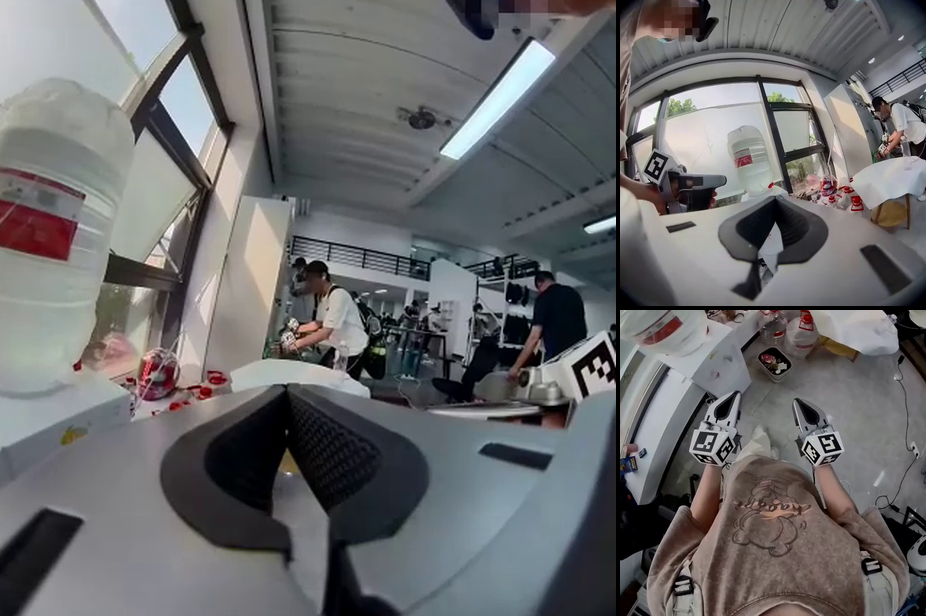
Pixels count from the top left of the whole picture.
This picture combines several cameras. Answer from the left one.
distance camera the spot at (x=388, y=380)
It's about 311.1 centimetres away.
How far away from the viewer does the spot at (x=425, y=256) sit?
Approximately 383.5 centimetres.
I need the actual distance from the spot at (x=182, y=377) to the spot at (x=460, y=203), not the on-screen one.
400.8 centimetres or so.
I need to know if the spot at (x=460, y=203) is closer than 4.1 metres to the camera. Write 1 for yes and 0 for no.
1
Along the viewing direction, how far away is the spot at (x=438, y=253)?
Estimated at 381.6 centimetres.
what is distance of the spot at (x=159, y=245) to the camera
About 133.6 centimetres from the camera.
